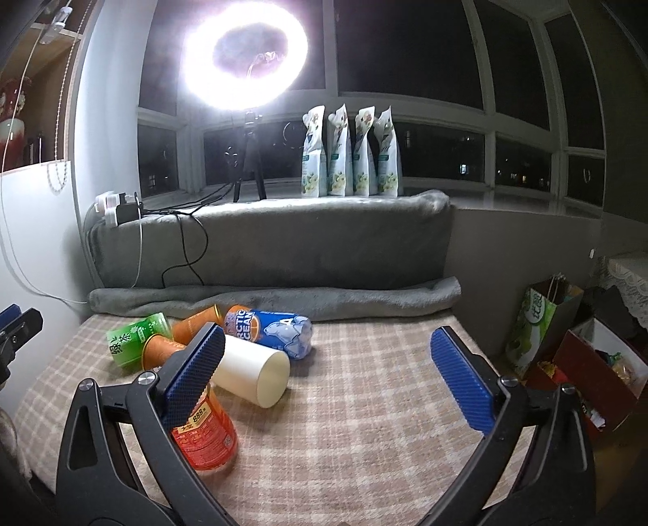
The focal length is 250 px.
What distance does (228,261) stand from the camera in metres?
0.44

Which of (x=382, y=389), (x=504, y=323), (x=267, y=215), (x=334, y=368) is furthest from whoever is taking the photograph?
(x=504, y=323)

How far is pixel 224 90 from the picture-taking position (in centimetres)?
41.3

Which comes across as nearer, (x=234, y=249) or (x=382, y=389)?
(x=382, y=389)

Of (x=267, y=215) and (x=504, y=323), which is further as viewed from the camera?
(x=504, y=323)

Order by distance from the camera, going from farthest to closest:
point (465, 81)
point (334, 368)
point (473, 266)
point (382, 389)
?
point (465, 81), point (473, 266), point (334, 368), point (382, 389)

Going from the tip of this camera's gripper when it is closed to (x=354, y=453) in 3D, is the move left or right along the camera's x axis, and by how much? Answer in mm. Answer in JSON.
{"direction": "right", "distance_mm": 28}

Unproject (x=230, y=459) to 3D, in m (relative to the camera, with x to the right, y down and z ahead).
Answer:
(-0.097, 0.207, 0.176)

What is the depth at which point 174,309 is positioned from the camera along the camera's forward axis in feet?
1.37

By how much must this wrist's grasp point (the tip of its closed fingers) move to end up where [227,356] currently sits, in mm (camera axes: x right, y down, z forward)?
(-115, 80, 126)

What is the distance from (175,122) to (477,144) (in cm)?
156.9

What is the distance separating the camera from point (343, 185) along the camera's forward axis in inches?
22.69

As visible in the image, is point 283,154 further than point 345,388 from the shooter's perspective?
Yes

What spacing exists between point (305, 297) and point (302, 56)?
1.604 ft

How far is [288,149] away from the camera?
3.704ft

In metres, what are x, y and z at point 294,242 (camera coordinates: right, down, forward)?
(-0.055, -0.023, 0.437)

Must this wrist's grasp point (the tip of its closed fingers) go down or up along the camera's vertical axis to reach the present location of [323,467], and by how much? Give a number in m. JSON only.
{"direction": "down", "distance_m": 0.172}

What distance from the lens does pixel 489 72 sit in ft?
2.98

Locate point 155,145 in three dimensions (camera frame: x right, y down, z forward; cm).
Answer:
(-74.5, -48.1, 82.4)

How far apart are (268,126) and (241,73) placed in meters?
0.70

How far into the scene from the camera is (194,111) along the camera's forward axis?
96.6 centimetres

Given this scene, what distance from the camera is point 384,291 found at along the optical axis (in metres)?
0.43

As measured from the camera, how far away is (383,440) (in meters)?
0.21

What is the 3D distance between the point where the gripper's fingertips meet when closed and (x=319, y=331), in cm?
28.8

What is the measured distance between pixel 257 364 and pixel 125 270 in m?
0.45

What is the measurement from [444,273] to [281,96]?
1.05 m

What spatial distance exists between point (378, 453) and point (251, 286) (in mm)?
363
